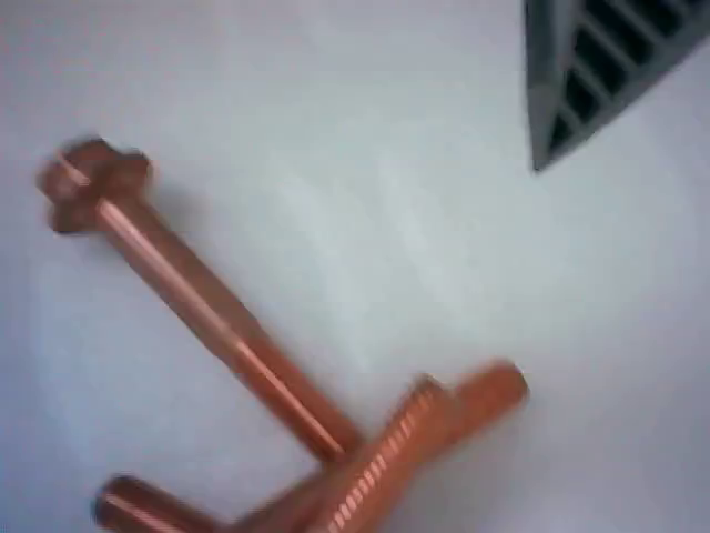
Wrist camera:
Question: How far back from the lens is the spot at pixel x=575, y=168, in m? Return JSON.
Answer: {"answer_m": 0.192}

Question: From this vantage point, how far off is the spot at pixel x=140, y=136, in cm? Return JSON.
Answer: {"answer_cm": 20.1}

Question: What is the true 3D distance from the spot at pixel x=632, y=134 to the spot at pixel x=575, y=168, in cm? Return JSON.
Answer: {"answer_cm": 2.3}

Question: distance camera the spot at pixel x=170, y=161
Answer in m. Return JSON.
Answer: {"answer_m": 0.203}

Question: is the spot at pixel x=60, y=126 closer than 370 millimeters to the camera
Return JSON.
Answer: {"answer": true}

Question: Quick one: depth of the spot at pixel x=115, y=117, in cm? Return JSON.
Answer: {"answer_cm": 19.9}

